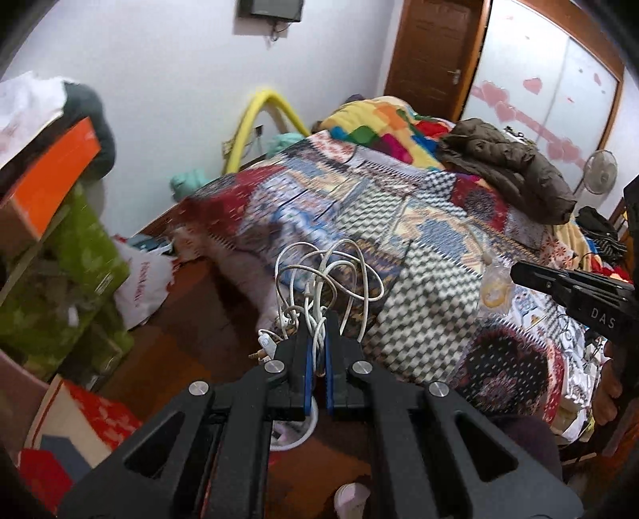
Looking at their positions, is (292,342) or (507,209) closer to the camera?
(292,342)

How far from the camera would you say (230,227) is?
45.2 centimetres

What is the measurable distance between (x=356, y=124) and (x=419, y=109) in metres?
2.295

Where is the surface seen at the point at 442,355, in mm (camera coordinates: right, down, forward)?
(226, 182, 385)

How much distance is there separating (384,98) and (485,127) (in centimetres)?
46.2

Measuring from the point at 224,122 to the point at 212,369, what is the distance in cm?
111.4

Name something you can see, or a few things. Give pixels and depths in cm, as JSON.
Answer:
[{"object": "bed", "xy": [431, 255], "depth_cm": 45.0}]

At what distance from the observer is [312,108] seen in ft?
5.306

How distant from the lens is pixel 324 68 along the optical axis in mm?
1435

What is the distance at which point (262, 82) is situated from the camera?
108.4 centimetres

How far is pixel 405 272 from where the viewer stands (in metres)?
0.419

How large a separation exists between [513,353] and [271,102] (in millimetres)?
1571

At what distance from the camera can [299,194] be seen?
46.8 centimetres

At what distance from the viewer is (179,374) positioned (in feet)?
2.092

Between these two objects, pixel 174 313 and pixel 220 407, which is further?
pixel 174 313

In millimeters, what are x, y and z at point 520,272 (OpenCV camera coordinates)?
(160, 12, 146)

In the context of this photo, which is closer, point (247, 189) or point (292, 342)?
point (292, 342)

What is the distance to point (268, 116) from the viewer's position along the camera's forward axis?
1292 mm
